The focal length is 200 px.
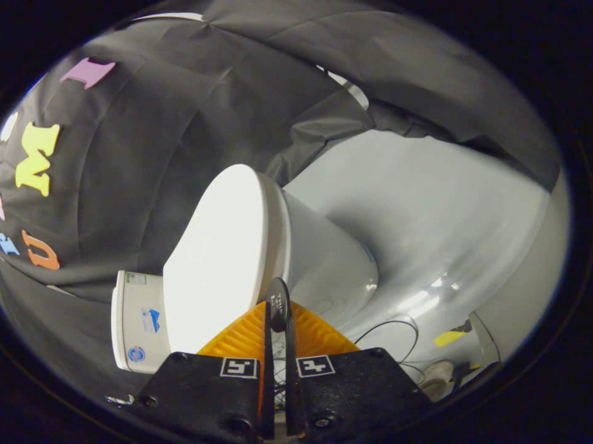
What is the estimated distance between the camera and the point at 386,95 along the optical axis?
399mm

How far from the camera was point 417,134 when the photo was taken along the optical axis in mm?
489

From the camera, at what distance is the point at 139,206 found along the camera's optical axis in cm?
74.0

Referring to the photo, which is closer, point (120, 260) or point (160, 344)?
point (160, 344)

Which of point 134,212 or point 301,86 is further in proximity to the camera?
point 134,212

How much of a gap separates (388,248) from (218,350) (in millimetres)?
523

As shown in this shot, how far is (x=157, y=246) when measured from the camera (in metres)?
0.940

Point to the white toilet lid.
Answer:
[212,259]

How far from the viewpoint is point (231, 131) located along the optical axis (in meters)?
0.760

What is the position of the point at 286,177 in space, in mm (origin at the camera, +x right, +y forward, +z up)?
(-47, 1018, 265)

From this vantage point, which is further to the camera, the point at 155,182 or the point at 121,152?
the point at 155,182

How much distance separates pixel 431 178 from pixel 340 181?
34.0 cm

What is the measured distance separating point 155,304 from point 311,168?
83.6 cm

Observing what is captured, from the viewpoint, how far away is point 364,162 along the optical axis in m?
0.651

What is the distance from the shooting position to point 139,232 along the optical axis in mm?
816

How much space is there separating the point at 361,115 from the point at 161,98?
806mm

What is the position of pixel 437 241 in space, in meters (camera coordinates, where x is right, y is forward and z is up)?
(0.361, 0.407, -0.054)

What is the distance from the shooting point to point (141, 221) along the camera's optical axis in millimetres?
792
